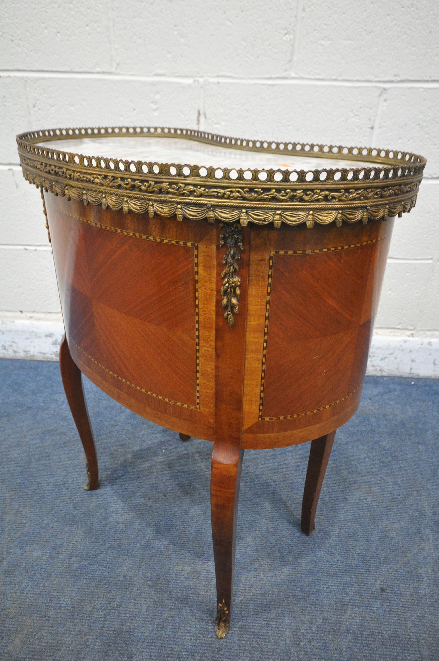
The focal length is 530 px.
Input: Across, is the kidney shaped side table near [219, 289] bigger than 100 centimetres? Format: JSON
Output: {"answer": false}
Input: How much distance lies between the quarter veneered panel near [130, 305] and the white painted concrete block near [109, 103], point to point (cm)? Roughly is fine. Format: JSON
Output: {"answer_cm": 90}
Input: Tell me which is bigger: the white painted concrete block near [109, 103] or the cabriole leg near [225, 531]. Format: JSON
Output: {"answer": "white painted concrete block"}
